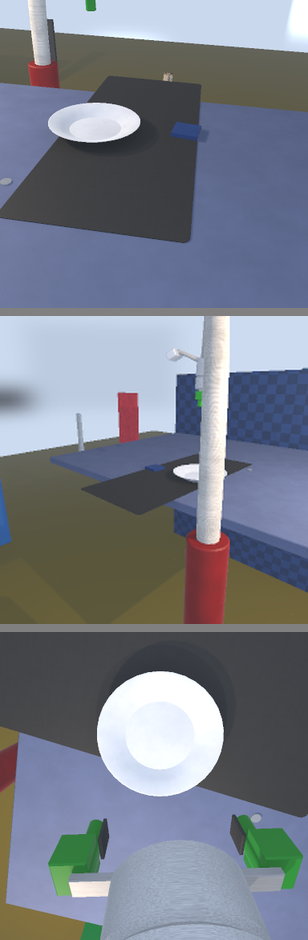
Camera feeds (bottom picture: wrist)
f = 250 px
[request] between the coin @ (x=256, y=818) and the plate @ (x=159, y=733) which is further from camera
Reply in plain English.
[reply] For the coin @ (x=256, y=818) versus the plate @ (x=159, y=733), the deeper object is the coin.
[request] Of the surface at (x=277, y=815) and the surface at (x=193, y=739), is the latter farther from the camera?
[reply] Nope
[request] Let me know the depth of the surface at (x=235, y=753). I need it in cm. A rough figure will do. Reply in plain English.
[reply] The distance between the camera and the surface at (x=235, y=753) comes out to 42 cm.
